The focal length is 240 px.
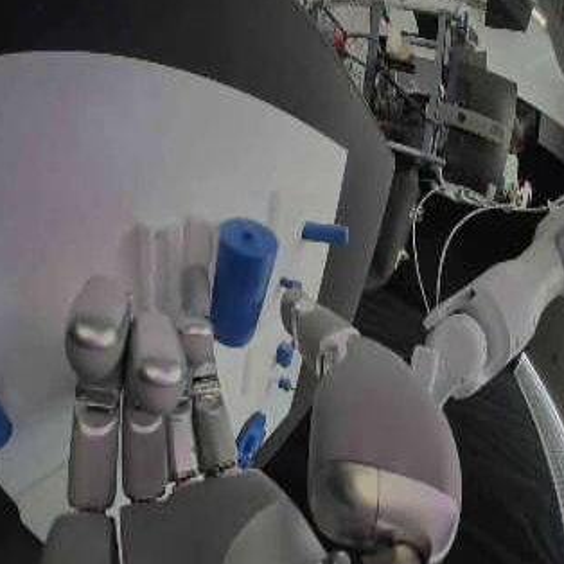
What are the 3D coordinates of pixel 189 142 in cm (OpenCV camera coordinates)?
(-4.8, -6.3, 12.0)

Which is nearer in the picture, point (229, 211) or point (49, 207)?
point (49, 207)

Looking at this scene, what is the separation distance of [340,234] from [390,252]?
55.24 inches

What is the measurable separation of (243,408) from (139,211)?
0.225m

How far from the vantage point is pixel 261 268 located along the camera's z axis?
0.131 metres

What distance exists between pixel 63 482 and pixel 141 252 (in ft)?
0.425

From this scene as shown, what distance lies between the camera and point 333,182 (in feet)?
0.975

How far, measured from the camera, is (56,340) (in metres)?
0.079

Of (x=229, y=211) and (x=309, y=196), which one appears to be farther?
(x=309, y=196)

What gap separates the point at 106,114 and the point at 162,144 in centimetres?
3.1

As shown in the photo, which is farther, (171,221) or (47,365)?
(171,221)

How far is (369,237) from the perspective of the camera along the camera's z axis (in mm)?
589

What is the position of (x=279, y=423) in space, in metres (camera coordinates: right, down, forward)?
(-0.001, 0.218, 0.438)

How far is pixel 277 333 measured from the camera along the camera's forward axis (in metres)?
0.279

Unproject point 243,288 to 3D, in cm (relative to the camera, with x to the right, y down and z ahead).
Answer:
(-2.1, 0.3, 13.4)

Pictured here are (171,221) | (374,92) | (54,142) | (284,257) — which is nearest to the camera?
(54,142)

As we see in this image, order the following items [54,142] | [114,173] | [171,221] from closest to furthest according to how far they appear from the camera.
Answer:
[54,142]
[114,173]
[171,221]

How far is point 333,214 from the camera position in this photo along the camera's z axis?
325 mm

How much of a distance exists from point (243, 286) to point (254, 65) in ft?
0.400

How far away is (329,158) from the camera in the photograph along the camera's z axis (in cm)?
27.3

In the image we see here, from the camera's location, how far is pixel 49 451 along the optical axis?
78 mm

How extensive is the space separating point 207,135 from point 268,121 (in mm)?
59

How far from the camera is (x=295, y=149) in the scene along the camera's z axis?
8.13 inches
